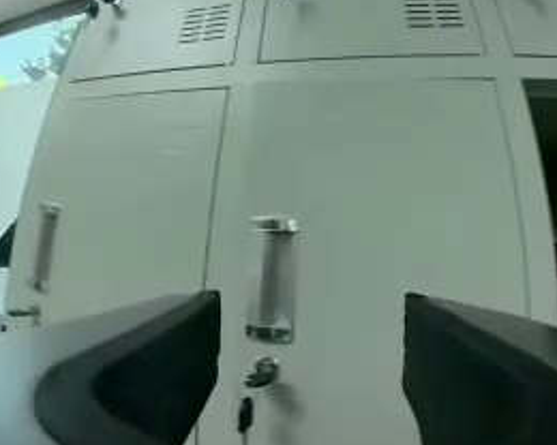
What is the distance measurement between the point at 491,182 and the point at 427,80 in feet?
0.40

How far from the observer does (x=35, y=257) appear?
36.9 centimetres

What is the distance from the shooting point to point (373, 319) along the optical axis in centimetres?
27.3

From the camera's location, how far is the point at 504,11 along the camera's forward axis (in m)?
0.27

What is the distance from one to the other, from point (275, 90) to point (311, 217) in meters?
0.14

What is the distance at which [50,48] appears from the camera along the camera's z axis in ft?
5.16

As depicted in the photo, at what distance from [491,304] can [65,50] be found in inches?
85.25

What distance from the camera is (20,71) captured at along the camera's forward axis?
1.61 m

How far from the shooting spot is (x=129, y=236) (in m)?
0.34

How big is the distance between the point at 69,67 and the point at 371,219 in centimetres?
47.3

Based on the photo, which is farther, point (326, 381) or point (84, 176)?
point (84, 176)

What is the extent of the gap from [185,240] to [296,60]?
0.734 ft

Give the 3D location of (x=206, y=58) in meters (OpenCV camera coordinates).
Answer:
(-0.090, -0.191, 0.349)

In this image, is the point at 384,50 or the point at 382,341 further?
the point at 384,50

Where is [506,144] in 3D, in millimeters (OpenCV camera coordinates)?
(218, -64, 260)

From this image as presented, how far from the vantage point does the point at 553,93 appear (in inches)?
10.54

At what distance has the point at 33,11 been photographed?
5.567 ft

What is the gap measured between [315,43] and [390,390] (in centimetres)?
35.0

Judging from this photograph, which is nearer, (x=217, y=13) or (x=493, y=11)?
(x=493, y=11)

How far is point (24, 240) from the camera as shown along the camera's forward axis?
1.237 feet

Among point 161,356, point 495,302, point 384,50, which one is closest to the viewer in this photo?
point 161,356

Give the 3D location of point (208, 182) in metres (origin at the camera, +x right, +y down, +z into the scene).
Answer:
(-0.070, -0.038, 0.324)

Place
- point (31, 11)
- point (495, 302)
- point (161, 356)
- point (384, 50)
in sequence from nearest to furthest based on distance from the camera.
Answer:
point (161, 356), point (495, 302), point (384, 50), point (31, 11)
